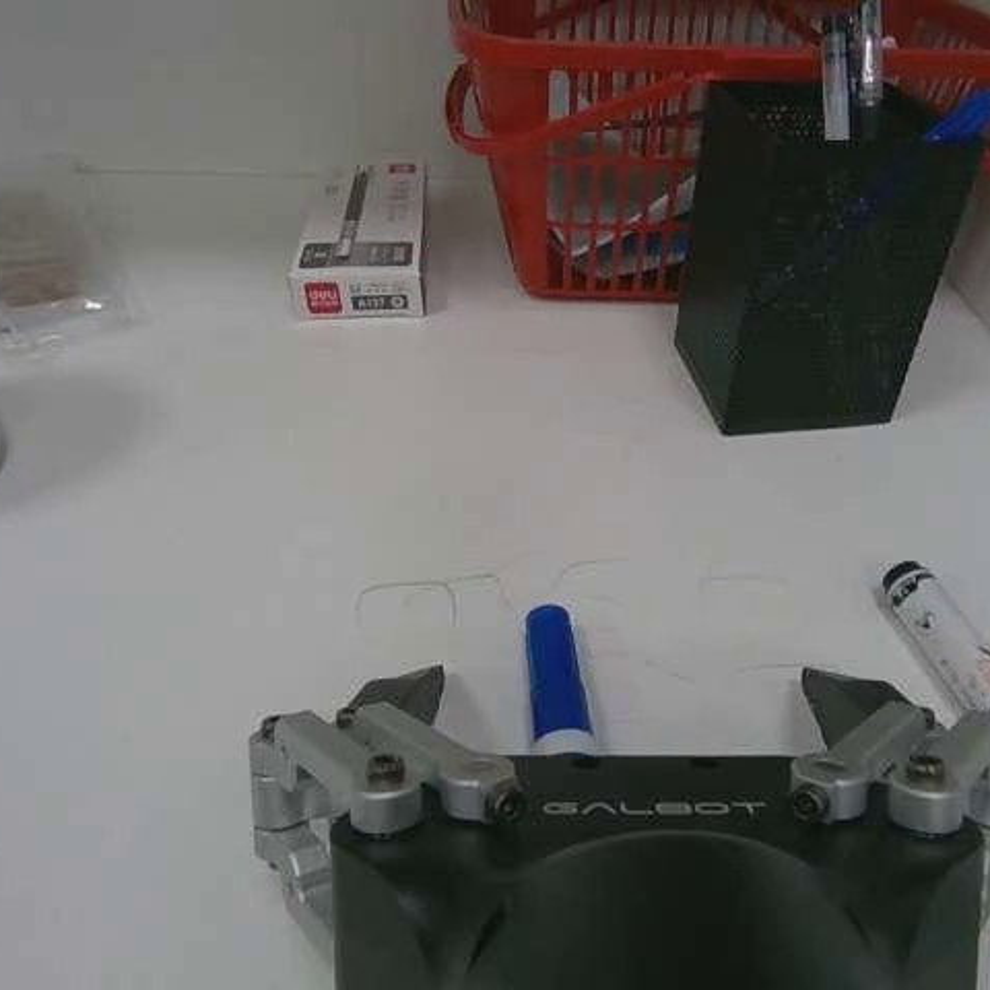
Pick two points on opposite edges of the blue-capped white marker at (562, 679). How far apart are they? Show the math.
True size ≈ 1.3 cm
Edges: (530, 681), (580, 678)
Size in pixels = √((580 − 530)² + (681 − 678)²) = 50 px
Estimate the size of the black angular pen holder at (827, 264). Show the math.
True size ≈ 9.2 cm
Edges: (689, 245), (937, 279)
Size in pixels = √((937 − 689)² + (279 − 245)²) = 250 px
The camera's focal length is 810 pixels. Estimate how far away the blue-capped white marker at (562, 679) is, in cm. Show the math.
Distance = focal length × true size ÷ size in pixels = 810 × 1.3 ÷ 50 = 21.1 cm
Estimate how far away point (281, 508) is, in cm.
27.1
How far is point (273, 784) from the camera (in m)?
0.164
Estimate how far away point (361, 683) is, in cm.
22.0
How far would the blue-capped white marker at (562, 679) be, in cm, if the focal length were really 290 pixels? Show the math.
Distance = focal length × true size ÷ size in pixels = 290 × 1.3 ÷ 50 = 7.5 cm
